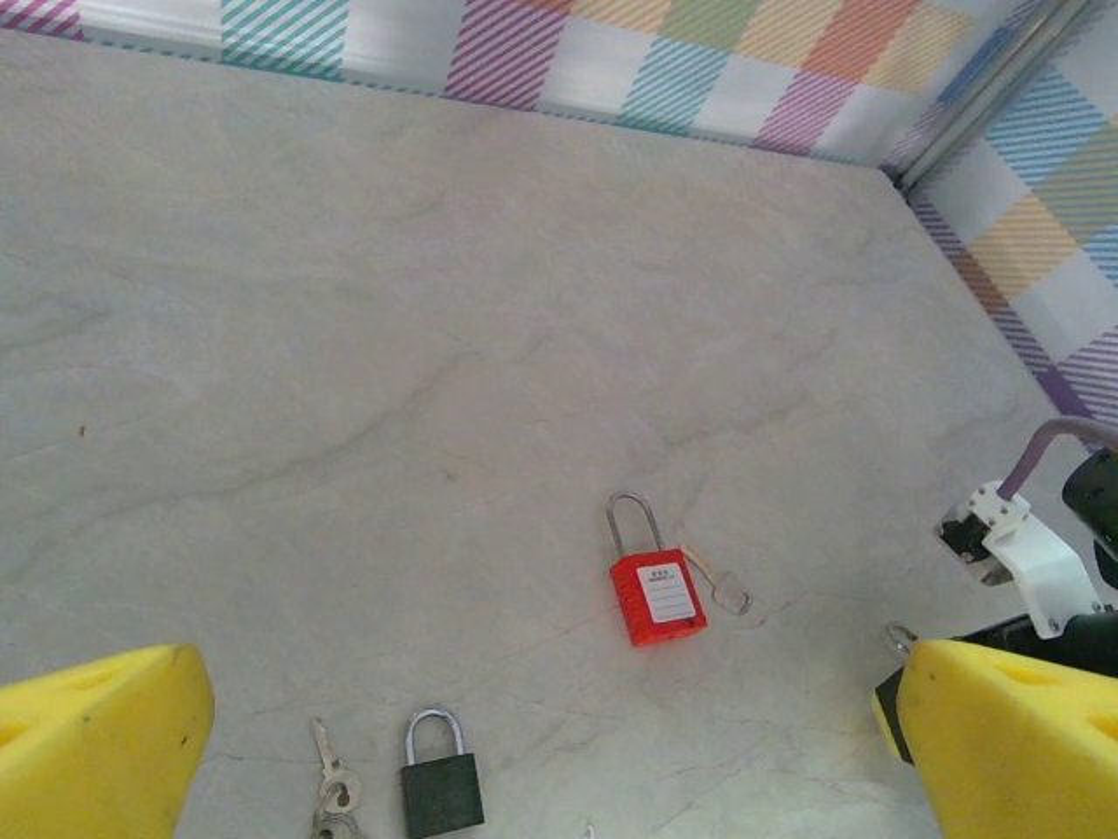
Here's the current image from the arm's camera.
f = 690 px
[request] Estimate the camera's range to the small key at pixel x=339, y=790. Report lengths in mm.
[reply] 281 mm.
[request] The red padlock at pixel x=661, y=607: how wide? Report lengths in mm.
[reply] 43 mm.
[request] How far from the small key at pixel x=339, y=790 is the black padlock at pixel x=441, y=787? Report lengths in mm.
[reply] 41 mm.
